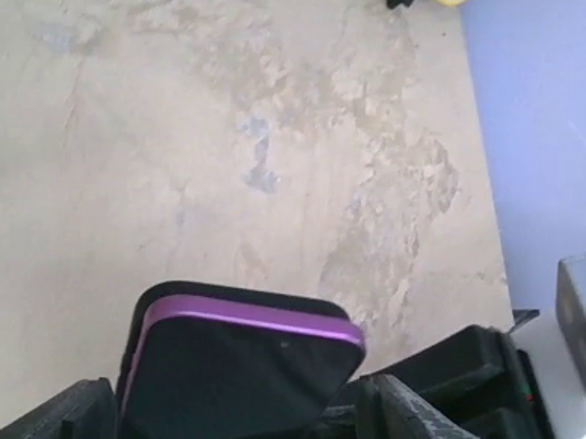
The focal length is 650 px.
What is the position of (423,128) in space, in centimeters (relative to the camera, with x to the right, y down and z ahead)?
(12.8, -8.8, 65.6)

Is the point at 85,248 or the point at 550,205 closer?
the point at 85,248

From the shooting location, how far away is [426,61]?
66.9 centimetres

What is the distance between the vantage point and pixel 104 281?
0.384 metres

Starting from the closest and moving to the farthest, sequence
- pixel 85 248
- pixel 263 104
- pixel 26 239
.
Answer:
pixel 26 239 → pixel 85 248 → pixel 263 104

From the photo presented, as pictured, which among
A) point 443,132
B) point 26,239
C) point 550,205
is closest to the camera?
point 26,239

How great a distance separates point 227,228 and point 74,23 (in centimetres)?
16.2

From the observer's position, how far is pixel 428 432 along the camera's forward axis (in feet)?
0.334

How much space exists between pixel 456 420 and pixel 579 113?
0.536m

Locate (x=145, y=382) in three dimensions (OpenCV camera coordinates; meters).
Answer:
(-0.048, 0.053, 0.207)

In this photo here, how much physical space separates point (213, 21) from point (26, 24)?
140 mm

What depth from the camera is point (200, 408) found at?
0.722ft

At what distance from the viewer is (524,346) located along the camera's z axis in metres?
0.262

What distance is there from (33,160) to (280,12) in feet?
0.800

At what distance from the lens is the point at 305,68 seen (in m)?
0.536

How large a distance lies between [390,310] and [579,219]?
277 millimetres

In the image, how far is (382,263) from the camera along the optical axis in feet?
1.932

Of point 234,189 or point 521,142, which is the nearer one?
point 234,189

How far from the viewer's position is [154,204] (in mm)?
415

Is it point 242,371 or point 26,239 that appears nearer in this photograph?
point 242,371

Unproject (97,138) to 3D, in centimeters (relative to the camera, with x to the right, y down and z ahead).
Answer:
(-11.8, -4.8, 39.1)

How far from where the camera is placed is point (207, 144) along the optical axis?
0.453 m

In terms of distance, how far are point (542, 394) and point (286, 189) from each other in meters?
0.292
